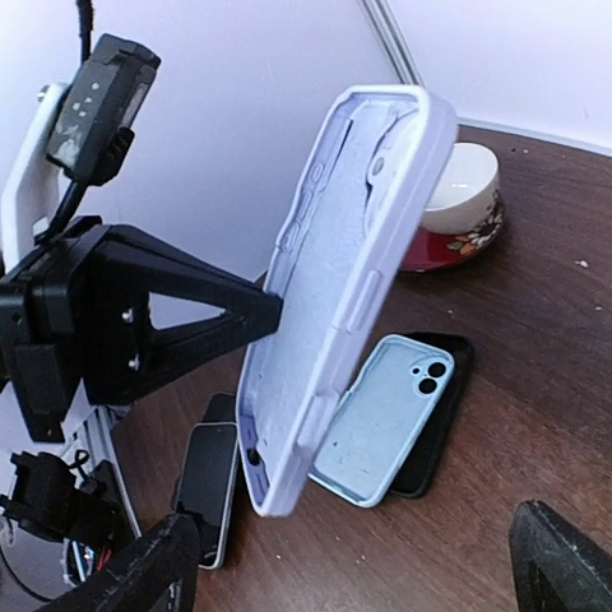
how far to the white bowl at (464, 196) from gripper tips in each direction
(in centimeters) Positive means right and up and forward.
Answer:
[11.1, 2.0, 34.9]
How far forward of the tool tip is the phone case at (388, 404), along the tool axis, in centimeters?
Answer:
23.5
Give the lateral move that would center the gripper on the phone case at (388, 404). (in centimeters) Count right as positive.
Answer:
3.2
